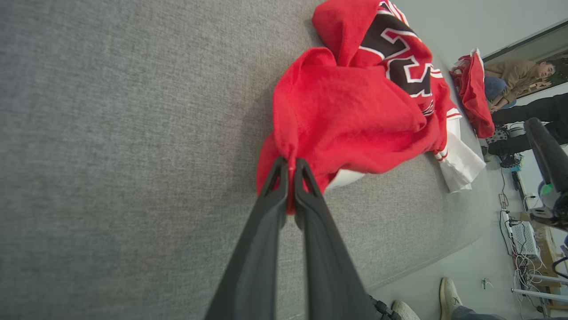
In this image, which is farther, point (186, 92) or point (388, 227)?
point (388, 227)

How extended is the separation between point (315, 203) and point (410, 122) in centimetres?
11.6

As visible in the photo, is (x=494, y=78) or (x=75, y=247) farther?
(x=494, y=78)

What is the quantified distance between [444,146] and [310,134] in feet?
0.725

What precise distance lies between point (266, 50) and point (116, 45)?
0.282 ft

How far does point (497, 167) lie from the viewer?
83.44 inches

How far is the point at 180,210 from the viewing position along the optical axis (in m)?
0.104

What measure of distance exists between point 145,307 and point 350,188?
149 mm

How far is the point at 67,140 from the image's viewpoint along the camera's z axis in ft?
0.270

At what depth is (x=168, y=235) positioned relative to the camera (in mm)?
100

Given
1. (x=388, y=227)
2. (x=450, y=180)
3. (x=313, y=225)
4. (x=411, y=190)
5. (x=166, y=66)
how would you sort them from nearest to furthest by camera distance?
(x=313, y=225) < (x=166, y=66) < (x=388, y=227) < (x=411, y=190) < (x=450, y=180)

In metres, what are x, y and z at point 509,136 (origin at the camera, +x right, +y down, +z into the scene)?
(2.161, -0.156, 1.972)

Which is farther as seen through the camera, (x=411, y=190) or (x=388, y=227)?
(x=411, y=190)

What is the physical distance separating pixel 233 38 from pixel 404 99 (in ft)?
0.406

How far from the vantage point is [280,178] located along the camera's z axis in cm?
8.8

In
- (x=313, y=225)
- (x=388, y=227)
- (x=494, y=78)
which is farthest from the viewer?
(x=494, y=78)

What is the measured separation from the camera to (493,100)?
2.222m

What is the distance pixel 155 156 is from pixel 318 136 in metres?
0.082

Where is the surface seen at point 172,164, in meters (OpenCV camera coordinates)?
(-0.054, 0.005, 0.104)

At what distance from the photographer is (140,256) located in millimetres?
93

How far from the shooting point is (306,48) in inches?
6.80

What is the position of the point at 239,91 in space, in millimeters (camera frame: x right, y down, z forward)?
(-27, -37, 130)

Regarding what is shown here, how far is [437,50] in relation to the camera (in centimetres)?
49.2
